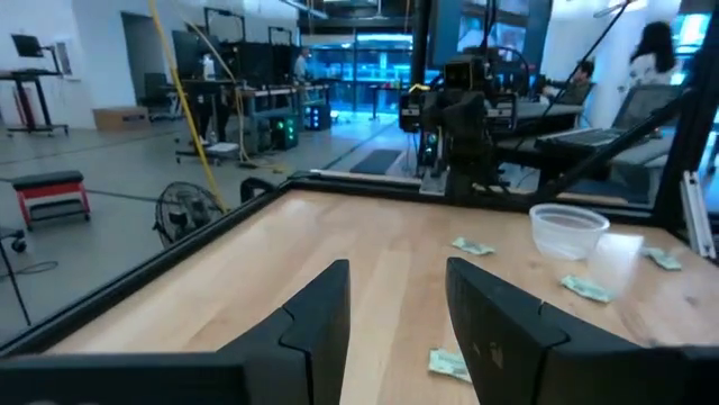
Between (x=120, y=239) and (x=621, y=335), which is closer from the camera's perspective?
(x=621, y=335)

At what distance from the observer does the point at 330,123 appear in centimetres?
589.9

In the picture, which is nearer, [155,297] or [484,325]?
[484,325]

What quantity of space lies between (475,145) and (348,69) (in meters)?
5.125

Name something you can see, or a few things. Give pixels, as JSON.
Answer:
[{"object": "person", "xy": [651, 51]}]

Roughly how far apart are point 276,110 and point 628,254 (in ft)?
17.550

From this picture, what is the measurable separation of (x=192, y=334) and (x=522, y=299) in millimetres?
355

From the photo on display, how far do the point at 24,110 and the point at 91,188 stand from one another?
2.934 meters

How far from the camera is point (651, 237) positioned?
0.601 m

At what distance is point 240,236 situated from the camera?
0.562 meters

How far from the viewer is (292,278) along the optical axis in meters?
0.455

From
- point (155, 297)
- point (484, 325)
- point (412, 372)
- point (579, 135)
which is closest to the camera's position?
point (484, 325)

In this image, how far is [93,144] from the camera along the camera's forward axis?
5.164 metres

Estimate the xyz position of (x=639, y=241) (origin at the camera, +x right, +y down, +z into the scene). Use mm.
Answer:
(454, 57, 590)

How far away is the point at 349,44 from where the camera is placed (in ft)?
17.261

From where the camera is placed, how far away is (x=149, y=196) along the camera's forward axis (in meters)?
3.372

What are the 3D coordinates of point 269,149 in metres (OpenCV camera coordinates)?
(-1.382, -0.851, 5.380)

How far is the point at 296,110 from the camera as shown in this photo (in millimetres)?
5660
